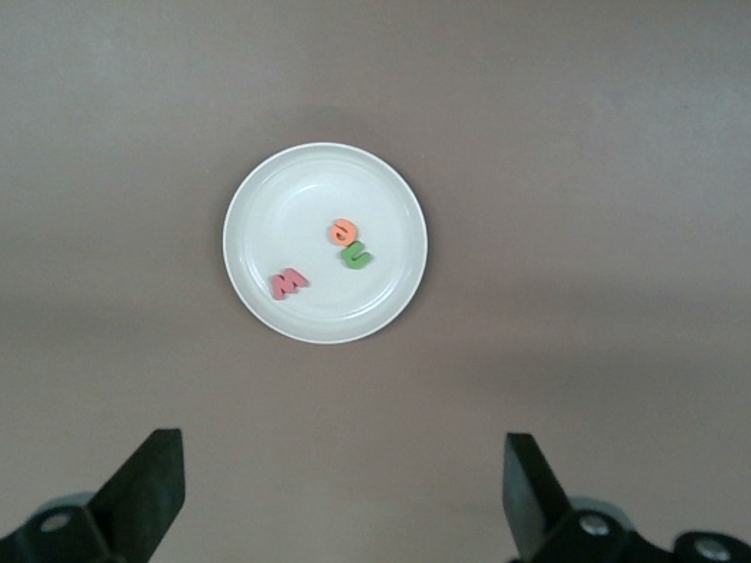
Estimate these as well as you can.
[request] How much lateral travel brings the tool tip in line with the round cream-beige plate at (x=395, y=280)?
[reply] Right: 2.6 centimetres.
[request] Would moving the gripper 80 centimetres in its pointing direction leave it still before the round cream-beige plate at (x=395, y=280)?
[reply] No.
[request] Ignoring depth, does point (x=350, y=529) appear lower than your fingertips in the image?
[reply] Yes.
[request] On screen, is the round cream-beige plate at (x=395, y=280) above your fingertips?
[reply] Yes.
